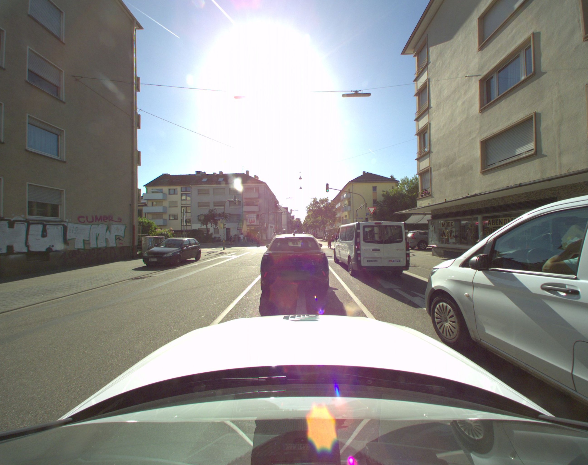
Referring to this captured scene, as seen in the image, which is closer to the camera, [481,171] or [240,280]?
[240,280]

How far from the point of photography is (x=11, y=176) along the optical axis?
27.4 ft

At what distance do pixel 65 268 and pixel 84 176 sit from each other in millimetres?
4557

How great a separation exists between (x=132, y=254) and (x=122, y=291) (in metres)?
9.66

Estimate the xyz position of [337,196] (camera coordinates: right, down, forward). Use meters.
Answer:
(11.34, -9.86, 63.71)

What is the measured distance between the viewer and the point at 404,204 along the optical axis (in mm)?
38237

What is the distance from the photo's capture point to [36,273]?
9.11 meters

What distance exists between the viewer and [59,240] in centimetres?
999

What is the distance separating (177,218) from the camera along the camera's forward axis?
47555mm

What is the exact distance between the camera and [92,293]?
6.11m

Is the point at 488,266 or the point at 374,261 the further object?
the point at 374,261

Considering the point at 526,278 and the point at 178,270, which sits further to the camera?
the point at 178,270

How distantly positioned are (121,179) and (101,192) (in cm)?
172

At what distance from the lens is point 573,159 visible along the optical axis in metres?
6.59

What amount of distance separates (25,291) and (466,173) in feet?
57.1

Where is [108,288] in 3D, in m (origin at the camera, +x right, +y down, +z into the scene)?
(-5.76, 1.72, 6.67)

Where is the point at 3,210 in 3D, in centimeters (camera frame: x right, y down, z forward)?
(-1095, -76, 817)

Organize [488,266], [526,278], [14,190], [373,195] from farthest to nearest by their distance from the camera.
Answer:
[373,195] → [14,190] → [488,266] → [526,278]

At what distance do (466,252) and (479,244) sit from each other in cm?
21

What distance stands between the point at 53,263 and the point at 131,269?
120 inches

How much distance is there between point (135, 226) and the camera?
14.5 metres

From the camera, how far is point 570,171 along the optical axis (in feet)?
18.8

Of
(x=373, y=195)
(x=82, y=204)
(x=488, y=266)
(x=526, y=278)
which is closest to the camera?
(x=526, y=278)
